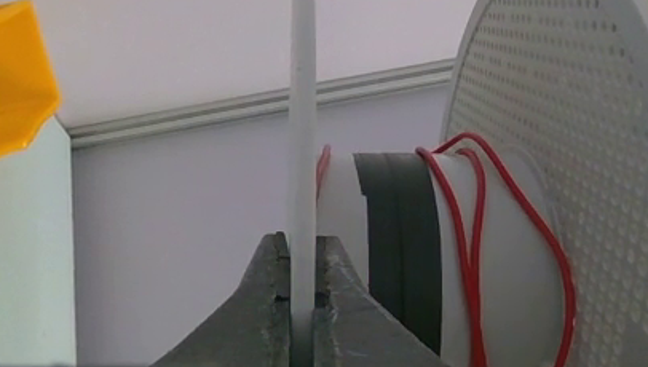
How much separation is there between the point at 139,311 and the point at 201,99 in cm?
32.6

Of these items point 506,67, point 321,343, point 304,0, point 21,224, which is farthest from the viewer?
point 21,224

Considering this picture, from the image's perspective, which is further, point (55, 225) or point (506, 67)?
point (55, 225)

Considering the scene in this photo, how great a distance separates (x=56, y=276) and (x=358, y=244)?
0.781 m

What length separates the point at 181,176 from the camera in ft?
3.414

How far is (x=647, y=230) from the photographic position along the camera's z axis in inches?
4.88

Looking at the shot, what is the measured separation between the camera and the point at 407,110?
3.465 ft

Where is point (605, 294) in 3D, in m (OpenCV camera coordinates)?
(0.057, 0.022, 0.139)

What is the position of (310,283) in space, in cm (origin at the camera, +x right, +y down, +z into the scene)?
(-0.2, 1.5, 10.2)

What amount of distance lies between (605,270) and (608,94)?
36 mm

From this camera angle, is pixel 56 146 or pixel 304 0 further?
pixel 56 146

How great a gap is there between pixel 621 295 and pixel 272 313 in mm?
72

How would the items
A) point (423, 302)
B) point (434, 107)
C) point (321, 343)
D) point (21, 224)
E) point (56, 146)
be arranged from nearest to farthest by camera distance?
1. point (321, 343)
2. point (423, 302)
3. point (21, 224)
4. point (56, 146)
5. point (434, 107)

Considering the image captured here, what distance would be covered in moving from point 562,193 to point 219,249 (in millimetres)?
859

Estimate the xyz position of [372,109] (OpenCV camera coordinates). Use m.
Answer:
(0.074, -0.115, 1.060)

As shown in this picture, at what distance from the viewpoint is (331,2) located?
893 millimetres

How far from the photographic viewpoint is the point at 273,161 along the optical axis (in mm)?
1047

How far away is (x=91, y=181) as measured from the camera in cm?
103.7

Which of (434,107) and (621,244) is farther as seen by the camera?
(434,107)

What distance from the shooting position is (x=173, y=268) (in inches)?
38.57

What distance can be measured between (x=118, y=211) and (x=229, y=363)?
98.2 centimetres

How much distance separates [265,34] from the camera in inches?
36.54

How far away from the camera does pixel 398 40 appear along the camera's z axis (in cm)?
99.9
